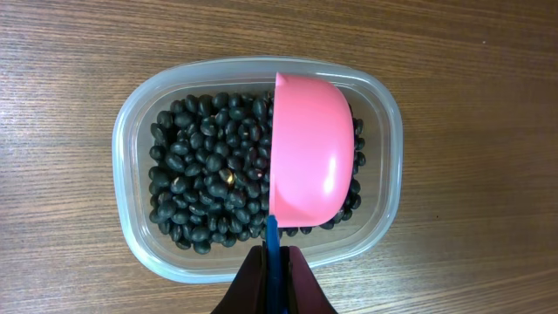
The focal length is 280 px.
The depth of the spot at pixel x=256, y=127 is sixteen centimetres.
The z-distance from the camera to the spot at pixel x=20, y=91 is eighteen centimetres.
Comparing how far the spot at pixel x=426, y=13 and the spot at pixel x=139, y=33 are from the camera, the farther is the spot at pixel x=426, y=13.
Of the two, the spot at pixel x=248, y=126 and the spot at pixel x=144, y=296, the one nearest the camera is the spot at pixel x=248, y=126.
